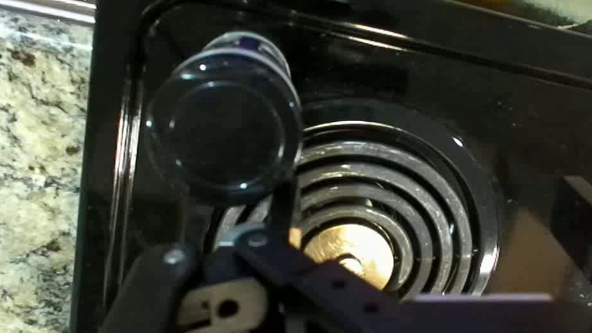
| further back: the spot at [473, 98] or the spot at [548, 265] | The spot at [548, 265] |
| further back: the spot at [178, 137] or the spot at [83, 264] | The spot at [83, 264] |
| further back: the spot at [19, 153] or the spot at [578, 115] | The spot at [19, 153] |
